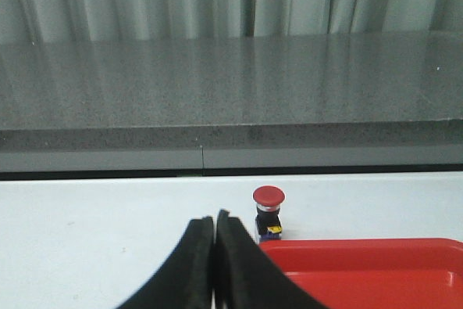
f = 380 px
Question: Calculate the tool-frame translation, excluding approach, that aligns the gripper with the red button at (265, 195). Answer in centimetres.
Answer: Move 6.8 centimeters to the right and 13.7 centimeters down.

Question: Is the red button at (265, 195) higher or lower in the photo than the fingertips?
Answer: In the photo, the red button at (265, 195) appears higher than the fingertips.

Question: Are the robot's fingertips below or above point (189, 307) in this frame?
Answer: In the frame, the robot's fingertips are above point (189, 307).

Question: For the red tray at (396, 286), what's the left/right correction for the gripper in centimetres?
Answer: It comes to 20.5 centimeters to the right.

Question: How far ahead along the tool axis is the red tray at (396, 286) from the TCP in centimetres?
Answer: Something like 25.0 centimeters.

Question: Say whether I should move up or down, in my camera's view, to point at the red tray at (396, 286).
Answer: Needs to go down.

